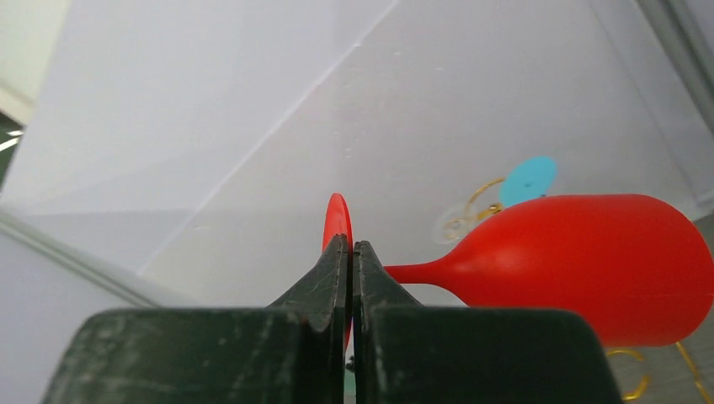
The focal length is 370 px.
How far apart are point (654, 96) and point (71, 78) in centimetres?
94.1

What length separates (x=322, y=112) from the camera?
0.604 metres

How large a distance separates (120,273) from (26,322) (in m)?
0.200

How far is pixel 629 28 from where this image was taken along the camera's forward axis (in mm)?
474

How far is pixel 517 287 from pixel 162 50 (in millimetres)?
644

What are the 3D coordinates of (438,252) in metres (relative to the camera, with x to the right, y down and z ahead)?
(0.164, 0.101, 0.753)

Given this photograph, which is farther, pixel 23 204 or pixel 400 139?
pixel 23 204

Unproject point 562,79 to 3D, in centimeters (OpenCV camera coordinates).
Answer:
(29.4, -17.9, 52.3)

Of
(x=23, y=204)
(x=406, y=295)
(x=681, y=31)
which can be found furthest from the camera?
(x=23, y=204)

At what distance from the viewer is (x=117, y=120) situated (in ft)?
2.196

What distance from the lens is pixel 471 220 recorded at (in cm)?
46.9

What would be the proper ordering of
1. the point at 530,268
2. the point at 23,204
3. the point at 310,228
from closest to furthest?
1. the point at 530,268
2. the point at 310,228
3. the point at 23,204

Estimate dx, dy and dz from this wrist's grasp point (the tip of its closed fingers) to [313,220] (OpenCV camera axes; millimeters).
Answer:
(-90, 20, 600)

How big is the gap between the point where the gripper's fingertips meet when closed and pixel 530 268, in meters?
0.068

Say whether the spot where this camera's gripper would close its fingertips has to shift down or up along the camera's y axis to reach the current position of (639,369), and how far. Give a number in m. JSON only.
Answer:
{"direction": "down", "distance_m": 0.222}

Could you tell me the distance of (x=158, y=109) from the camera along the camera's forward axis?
0.645m

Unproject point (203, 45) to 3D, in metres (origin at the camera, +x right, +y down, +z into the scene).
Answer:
(-0.244, -0.247, 0.566)

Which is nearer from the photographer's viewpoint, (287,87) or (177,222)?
(287,87)

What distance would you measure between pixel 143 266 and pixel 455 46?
0.876 meters

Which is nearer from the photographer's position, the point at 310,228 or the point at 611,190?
the point at 611,190

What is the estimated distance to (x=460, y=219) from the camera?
18.96 inches

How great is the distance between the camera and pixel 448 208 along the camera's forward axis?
68.4 centimetres

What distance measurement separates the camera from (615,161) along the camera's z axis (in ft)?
1.923

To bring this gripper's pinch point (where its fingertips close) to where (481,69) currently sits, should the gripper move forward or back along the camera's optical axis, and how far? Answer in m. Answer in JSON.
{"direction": "forward", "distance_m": 0.379}

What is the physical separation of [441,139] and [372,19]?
214 millimetres

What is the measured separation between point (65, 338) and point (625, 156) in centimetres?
119.5

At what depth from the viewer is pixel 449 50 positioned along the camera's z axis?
1.701 feet
